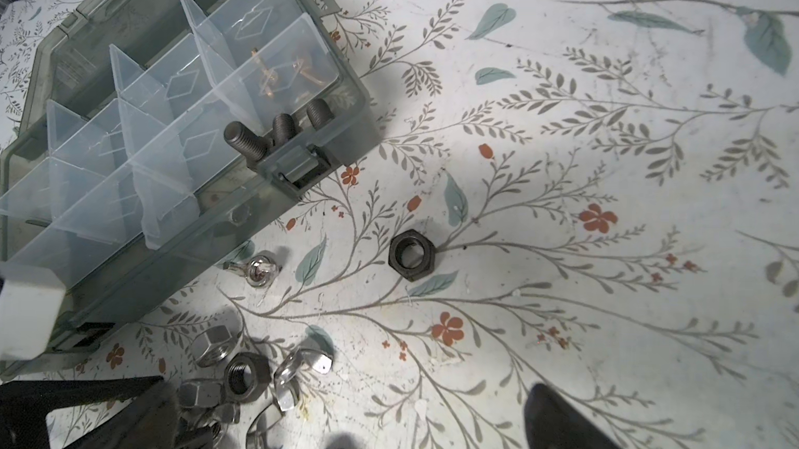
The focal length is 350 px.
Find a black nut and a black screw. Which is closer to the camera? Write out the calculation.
Black nut: pixel (409, 241), depth ≈ 19.8 cm
Black screw: pixel (243, 140), depth ≈ 23.1 cm
Depths: 19.8 < 23.1
Closer: black nut
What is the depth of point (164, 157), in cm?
23.7
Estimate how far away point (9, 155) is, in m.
0.320
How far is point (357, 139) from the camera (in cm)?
21.3
